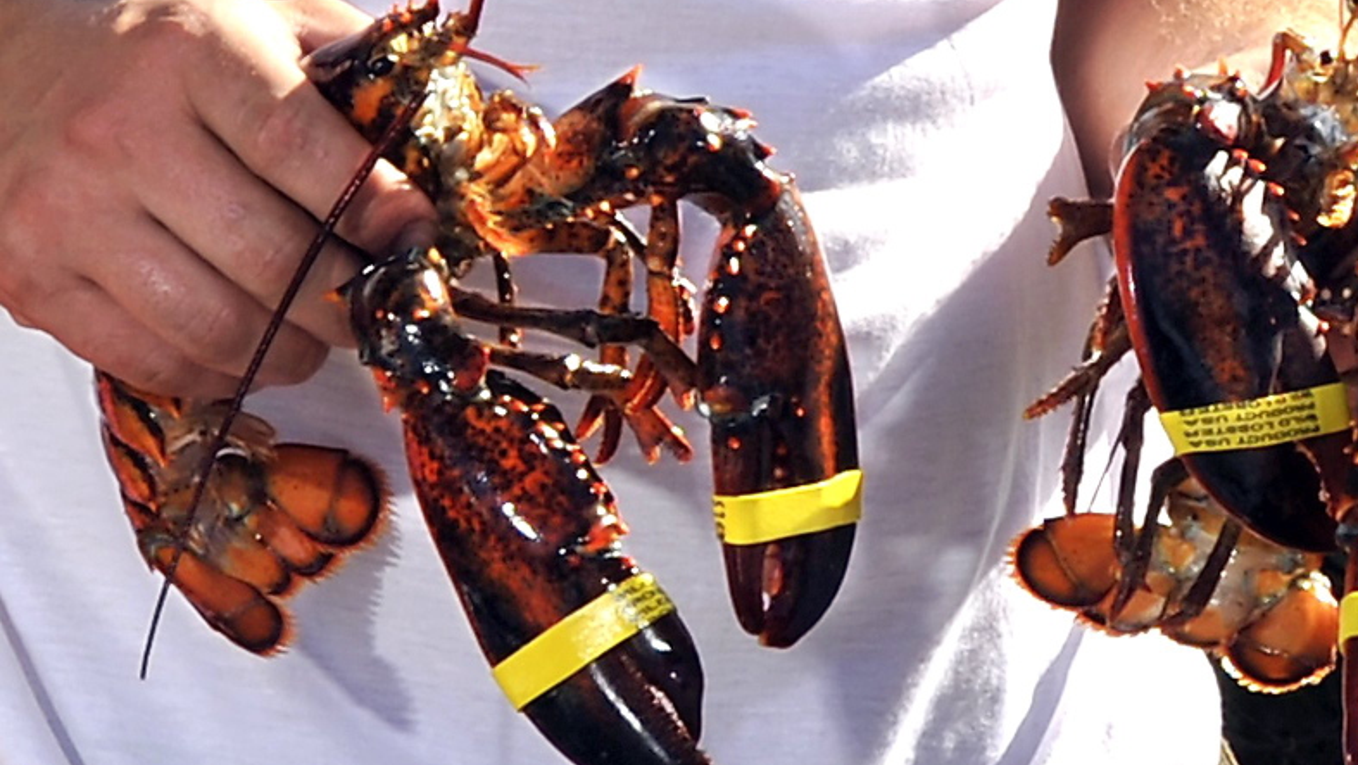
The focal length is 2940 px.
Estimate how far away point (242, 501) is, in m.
1.03
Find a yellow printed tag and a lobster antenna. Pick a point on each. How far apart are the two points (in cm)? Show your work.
Yellow printed tag: pixel (1260, 420), depth ≈ 97.2 cm
Lobster antenna: pixel (257, 365), depth ≈ 90.4 cm
Difference in the image plane ≈ 31.8 cm
Depth difference = 97.2 − 90.4 = 6.8 cm
Straight-line distance = √(difference in the image plane² + depth difference²) = √(31.8² + 6.8²) = 32.5 cm
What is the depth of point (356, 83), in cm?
91.7
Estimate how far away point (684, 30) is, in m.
1.07
